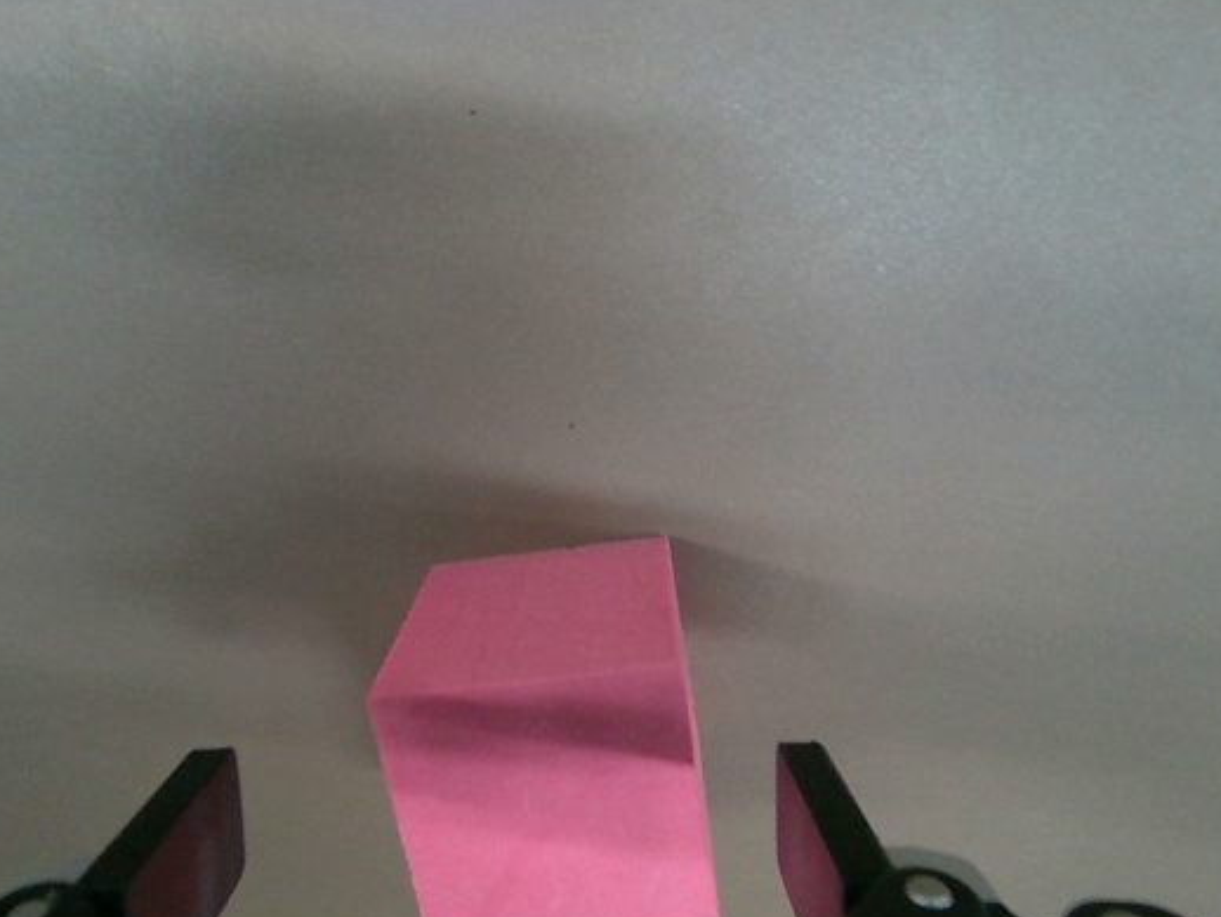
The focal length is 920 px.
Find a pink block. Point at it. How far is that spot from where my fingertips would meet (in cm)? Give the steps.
Where the fingertips would meet: pixel (511, 757), depth ≈ 16.4 cm
Pink block: pixel (531, 691), depth ≈ 15.8 cm
Ahead = object depth − fingertip depth = 15.8 − 16.4 = -0.6 cm
Right of the fingertips ≈ 0.4 cm
Down from the fingertips ≈ -1.3 cm
Distance = √(ahead² + right² + down²) = √((-0.6)² + 0.4² + (-1.3)²) = 1.5 cm
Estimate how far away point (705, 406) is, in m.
0.212
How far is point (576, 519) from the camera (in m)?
0.222
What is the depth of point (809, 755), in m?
0.141
